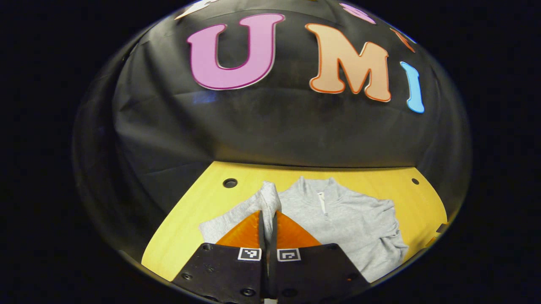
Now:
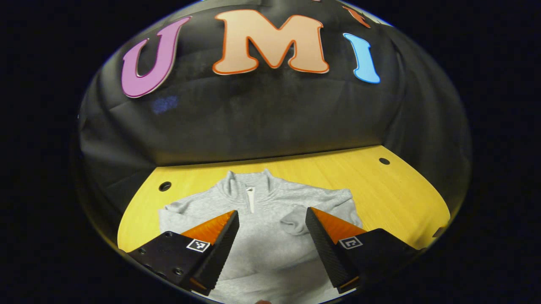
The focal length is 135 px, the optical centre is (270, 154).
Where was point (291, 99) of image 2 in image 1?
[361, 121]
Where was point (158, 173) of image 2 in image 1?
[217, 168]
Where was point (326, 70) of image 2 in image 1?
[388, 99]
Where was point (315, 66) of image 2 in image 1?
[382, 95]
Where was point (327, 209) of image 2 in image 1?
[377, 212]
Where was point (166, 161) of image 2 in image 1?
[229, 157]
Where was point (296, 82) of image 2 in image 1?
[367, 107]
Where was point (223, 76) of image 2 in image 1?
[315, 92]
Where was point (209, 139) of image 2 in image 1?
[286, 144]
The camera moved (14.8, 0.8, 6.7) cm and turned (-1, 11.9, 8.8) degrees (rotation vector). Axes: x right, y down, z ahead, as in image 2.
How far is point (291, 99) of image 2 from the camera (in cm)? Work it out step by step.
Same point in image 1: (361, 121)
Lens distortion: too large to triangulate
Estimated depth ≈ 37.7 cm
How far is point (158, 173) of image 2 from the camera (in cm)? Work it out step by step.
Same point in image 1: (217, 168)
Lens distortion: too large to triangulate
Estimated depth ≈ 40.4 cm
